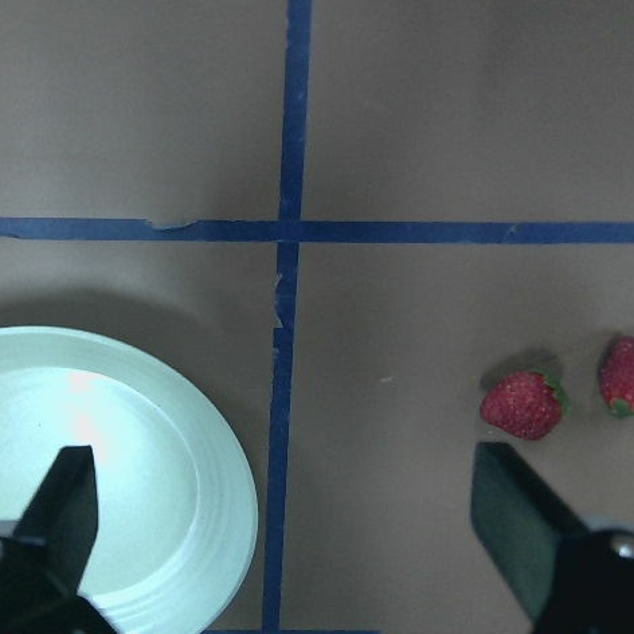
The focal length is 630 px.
Which side edge, right or left, could the berry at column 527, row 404 reach with the shorter sideways trip?
Right.
Is the berry most distant from the right or left edge of the photo?
Left.
